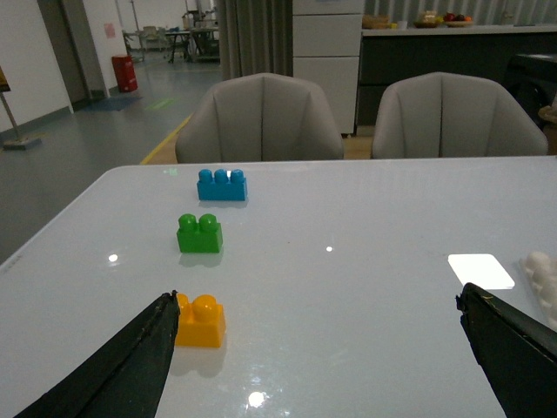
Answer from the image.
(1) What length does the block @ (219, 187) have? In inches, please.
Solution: I make the block @ (219, 187) about 3.9 inches.
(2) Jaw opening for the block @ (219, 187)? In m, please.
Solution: Around 0.060 meters across.
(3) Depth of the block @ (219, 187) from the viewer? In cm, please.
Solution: Roughly 69.2 centimeters.
